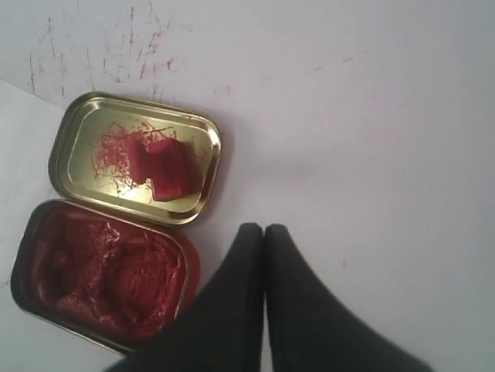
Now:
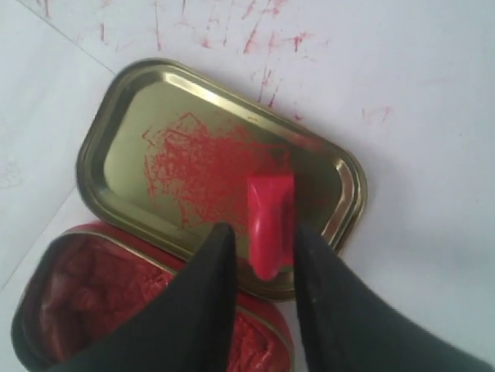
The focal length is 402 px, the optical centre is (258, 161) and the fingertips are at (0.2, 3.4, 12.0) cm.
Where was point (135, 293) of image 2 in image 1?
[91, 247]
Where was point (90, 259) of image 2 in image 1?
[60, 227]
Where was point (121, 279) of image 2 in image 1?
[81, 240]
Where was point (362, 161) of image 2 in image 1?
[219, 122]
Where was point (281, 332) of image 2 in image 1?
[183, 247]
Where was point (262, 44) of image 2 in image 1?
[149, 71]
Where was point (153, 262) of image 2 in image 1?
[98, 212]
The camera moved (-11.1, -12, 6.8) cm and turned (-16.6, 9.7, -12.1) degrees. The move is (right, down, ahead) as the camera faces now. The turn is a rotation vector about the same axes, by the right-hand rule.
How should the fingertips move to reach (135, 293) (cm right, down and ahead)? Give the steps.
Same point in image 1: (91, 247)
Lens distortion: small
Corrected for the turn = (91, 247) rotated by (16.6, -9.7, 12.1) degrees = (3, 85)
Shift in y = 85 − 293 = -208 px
Pixels from centre = 85 − 161 = -76 px
Depth = (focal length × move down − pixels from centre × move ahead) / shift = (402 × (-12) − (-76) × 6.8) / (-208) = (-4824 − (-516.8)) / (-208) = -4307.2 / (-208) = 20.7 cm
Right of the camera = (x − centre x) × depth / focal length = (135 − 258) × 20.7 / 402 = -6.3 cm
Down from the camera = (y − centre y) × depth / focal length = (293 − 161) × 20.7 / 402 = 6.8 cm
From the fingertips = (right, down, depth) − fingertips = (-6.3, 6.8, 20.7) − (0.2, 3.4, 12.0) = (-6.5, 3.4, 8.7) cm
Between the fingers? no
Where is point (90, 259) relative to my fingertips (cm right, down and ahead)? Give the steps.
Same point in image 1: (60, 227)
Lens distortion: small
Corrected for the turn = (60, 227) rotated by (16.6, -9.7, 12.1) degrees = (-34, 55)
Shift in y = 55 − 259 = -204 px
Pixels from centre = 55 − 161 = -106 px
Depth = (focal length × move down − pixels from centre × move ahead) / shift = (402 × (-12) − (-106) × 6.8) / (-204) = (-4824 − (-720.8)) / (-204) = -4103.2 / (-204) = 20.1 cm
Right of the camera = (x − centre x) × depth / focal length = (90 − 258) × 20.1 / 402 = -8.4 cm
Down from the camera = (y − centre y) × depth / focal length = (259 − 161) × 20.1 / 402 = 4.9 cm
From the fingertips = (right, down, depth) − fingertips = (-8.4, 4.9, 20.1) − (0.2, 3.4, 12.0) = (-8.6, 1.5, 8.1) cm
Between the fingers? no
